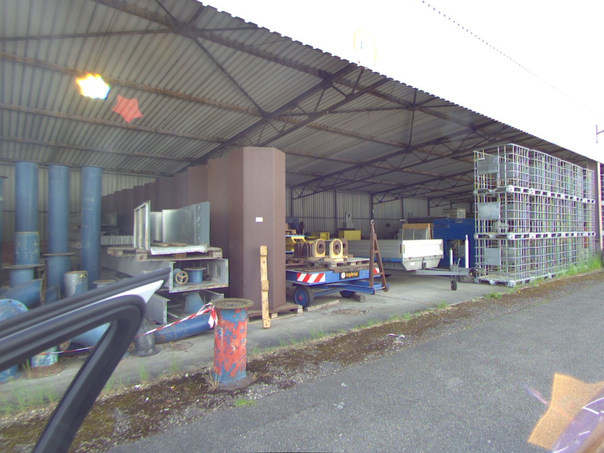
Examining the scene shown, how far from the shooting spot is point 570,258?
13.6 meters

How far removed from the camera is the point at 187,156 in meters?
15.8

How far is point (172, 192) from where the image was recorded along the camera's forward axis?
8.89 meters

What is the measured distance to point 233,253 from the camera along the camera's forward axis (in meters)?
6.13

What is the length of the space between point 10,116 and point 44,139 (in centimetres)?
197

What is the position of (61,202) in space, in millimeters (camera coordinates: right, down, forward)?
(-4088, -397, 6275)

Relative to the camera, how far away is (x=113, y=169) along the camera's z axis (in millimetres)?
16551

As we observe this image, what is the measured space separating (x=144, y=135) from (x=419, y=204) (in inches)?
962

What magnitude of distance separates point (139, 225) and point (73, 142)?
8483 mm

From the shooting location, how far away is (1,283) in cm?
579

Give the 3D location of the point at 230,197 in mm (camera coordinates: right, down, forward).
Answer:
(-1211, -472, 6287)

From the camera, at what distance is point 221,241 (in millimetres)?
6728

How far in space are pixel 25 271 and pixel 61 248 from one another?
748 mm

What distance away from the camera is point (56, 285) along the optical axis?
5464mm

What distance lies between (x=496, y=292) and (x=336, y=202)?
57.9 feet

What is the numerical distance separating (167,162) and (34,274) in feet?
36.9

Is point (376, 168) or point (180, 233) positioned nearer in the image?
point (180, 233)

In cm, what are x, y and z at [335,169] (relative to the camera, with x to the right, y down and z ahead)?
(180, -297, 2030)

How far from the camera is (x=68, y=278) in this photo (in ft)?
18.4

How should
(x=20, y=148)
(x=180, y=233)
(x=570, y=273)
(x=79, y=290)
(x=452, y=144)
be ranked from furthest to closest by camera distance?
1. (x=452, y=144)
2. (x=20, y=148)
3. (x=570, y=273)
4. (x=180, y=233)
5. (x=79, y=290)

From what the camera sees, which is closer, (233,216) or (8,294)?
(8,294)

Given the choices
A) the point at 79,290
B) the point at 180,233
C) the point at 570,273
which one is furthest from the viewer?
the point at 570,273
